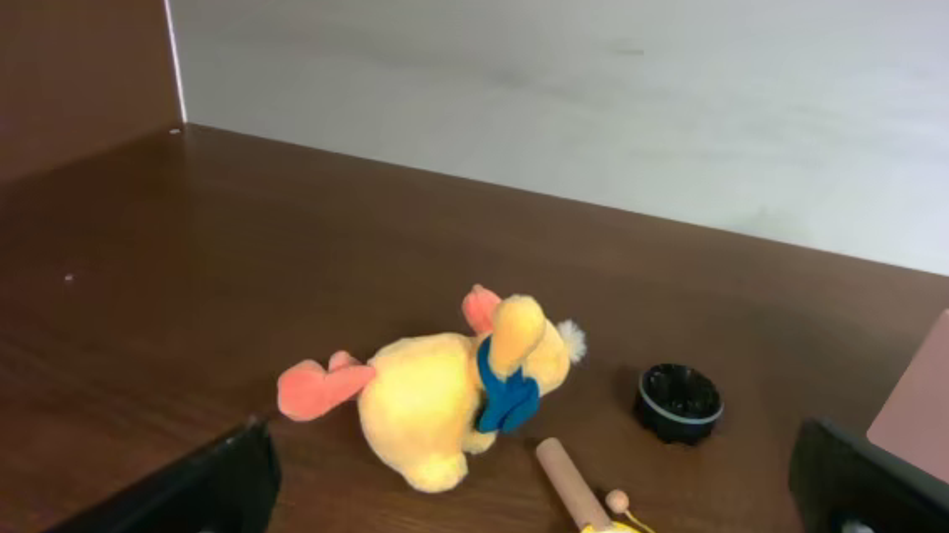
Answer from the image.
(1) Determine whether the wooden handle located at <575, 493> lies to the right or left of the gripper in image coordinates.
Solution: Right.
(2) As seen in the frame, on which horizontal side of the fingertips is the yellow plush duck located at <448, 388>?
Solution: Left.
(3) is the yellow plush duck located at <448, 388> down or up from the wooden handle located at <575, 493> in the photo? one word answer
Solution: Up.
